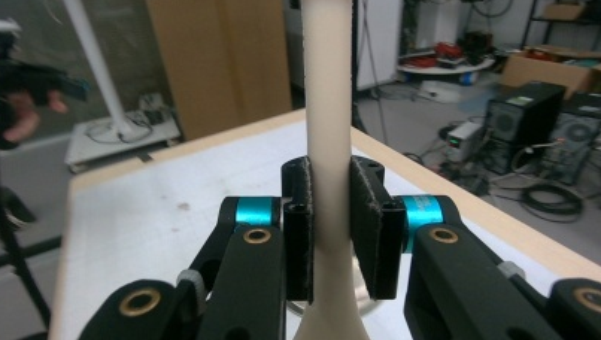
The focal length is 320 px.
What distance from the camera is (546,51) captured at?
2.248 meters

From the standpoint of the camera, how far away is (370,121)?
87.88 inches

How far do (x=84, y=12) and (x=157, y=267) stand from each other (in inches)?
81.76

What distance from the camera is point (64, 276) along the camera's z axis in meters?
0.415

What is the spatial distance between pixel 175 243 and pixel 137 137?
196.0cm

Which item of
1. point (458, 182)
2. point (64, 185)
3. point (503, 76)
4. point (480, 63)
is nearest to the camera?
point (458, 182)

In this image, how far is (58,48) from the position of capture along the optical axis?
223.9 cm

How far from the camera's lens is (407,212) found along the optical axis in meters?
0.079

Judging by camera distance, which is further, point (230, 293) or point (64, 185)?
point (64, 185)

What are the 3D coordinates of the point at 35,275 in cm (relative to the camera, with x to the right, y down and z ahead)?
(-105.3, 41.8, 125.5)

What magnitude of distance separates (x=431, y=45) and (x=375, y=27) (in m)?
0.655

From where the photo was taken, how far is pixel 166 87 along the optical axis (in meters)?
2.625

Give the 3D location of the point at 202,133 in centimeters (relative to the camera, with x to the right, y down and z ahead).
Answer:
(-64.9, -24.0, 212.9)

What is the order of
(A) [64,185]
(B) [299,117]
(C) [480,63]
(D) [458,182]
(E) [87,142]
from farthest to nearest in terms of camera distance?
(C) [480,63] > (E) [87,142] > (A) [64,185] > (D) [458,182] > (B) [299,117]

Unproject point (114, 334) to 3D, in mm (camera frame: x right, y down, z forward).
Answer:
(-27, 24, 46)

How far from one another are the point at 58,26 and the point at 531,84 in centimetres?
291.2

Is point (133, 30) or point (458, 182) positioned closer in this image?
point (458, 182)

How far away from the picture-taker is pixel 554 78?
202.4 centimetres

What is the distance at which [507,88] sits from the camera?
2327 millimetres

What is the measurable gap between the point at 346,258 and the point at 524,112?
63.94 inches

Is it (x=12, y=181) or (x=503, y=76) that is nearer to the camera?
(x=12, y=181)

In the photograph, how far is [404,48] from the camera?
9.194 ft

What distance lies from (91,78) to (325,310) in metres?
2.869
